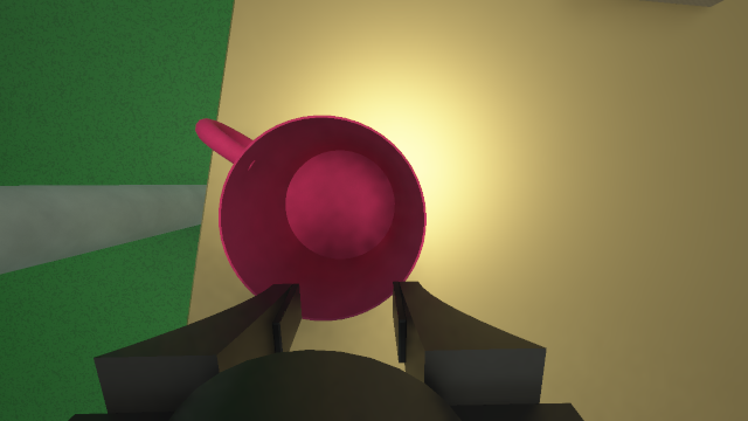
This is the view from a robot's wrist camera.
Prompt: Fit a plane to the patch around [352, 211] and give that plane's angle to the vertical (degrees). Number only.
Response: 90

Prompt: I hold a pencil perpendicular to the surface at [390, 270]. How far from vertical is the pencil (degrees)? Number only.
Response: 88

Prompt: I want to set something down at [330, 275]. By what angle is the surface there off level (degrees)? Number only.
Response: 87

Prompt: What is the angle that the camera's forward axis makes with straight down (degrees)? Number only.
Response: 5

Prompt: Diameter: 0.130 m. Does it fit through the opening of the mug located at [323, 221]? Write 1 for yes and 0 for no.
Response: 0

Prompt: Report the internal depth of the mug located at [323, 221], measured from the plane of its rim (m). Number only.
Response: 0.095

